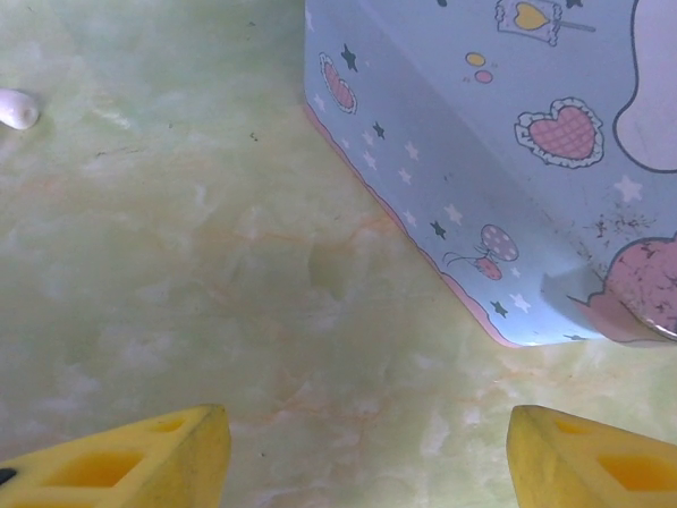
camera-to-cartoon tin at 510,159 distance (m): 0.09
the cartoon tin at 510,159 left or right of hand: right
Wrist image vertical direction from the gripper's centerline for the cartoon tin at 510,159: up
